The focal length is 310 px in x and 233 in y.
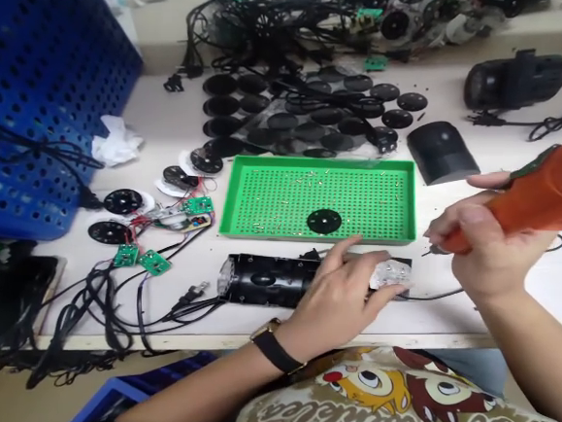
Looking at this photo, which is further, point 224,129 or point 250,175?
point 224,129

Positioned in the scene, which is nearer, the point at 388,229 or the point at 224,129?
the point at 388,229

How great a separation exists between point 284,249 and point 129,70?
17.90 inches

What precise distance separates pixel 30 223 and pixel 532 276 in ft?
2.071

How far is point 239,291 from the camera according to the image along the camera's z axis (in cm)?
37.1

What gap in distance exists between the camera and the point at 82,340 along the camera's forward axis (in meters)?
0.403

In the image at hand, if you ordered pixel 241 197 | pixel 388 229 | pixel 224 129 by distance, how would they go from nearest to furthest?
pixel 388 229 < pixel 241 197 < pixel 224 129

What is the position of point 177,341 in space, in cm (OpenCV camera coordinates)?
(-12.4, 21.0, 38.0)

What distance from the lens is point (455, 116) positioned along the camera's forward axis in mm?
468

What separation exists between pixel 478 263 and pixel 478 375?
35.8 centimetres

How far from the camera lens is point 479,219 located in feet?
0.571

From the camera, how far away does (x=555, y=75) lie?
0.401 meters

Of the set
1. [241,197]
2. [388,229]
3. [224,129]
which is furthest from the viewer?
[224,129]

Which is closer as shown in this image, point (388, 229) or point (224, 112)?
point (388, 229)

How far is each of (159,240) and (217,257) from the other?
0.091m

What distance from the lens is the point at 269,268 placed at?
393 mm

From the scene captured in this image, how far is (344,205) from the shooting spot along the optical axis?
16.35 inches

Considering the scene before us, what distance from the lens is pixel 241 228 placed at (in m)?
0.432

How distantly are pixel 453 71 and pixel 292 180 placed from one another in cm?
35.9

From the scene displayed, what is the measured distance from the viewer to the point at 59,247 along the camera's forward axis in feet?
1.552

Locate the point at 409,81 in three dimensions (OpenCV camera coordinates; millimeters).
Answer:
(209, -273, 512)

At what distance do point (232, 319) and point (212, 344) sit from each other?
4.1 centimetres

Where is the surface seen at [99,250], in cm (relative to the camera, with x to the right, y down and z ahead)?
(-24.7, 7.4, 46.7)
